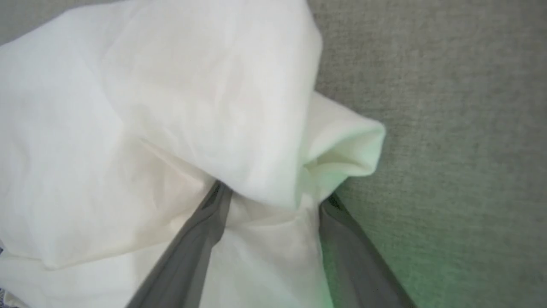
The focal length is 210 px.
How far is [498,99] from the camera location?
0.200ft

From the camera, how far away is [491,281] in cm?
6.5

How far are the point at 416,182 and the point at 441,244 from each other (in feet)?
0.07

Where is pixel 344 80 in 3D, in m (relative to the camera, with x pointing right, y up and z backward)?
(0.026, 0.026, -0.075)

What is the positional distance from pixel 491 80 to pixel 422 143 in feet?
0.09

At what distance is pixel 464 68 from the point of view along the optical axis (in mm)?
63

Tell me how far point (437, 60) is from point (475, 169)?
0.04 metres

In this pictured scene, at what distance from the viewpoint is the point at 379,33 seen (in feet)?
0.23

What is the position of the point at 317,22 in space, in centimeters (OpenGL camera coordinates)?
(1.7, 4.9, -7.8)

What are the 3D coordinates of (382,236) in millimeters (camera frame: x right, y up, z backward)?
(40, -30, -75)

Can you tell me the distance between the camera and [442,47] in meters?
0.07

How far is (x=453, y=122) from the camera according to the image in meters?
0.07

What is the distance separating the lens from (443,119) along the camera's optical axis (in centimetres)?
6.6

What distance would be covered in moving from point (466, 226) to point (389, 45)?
6.5 cm

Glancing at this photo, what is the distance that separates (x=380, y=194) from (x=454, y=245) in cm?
2.8

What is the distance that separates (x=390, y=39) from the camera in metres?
0.07

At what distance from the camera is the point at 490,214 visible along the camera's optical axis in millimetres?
64

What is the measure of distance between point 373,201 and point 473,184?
31mm
